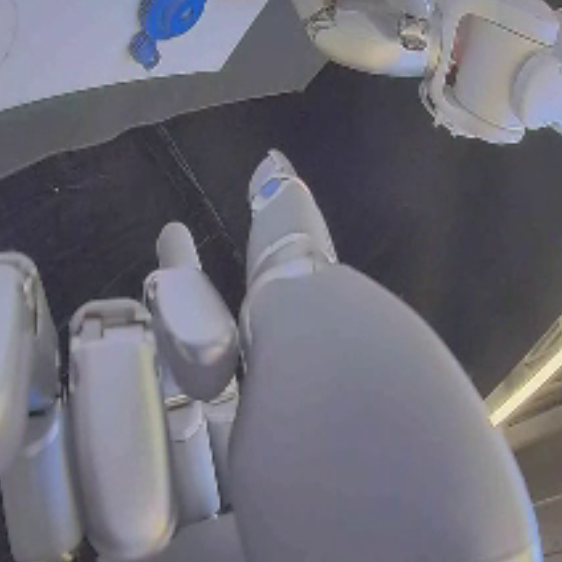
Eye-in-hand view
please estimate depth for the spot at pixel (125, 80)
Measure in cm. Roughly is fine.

Maybe 29 cm.

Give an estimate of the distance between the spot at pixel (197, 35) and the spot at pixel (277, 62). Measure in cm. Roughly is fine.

It's about 26 cm.

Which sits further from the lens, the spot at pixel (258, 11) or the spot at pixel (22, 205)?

The spot at pixel (22, 205) is deeper.

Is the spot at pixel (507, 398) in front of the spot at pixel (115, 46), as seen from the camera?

nope

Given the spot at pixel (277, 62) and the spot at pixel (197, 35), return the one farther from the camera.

Farther: the spot at pixel (277, 62)

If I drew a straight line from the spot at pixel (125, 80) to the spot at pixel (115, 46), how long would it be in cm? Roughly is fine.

Around 5 cm, point to point.

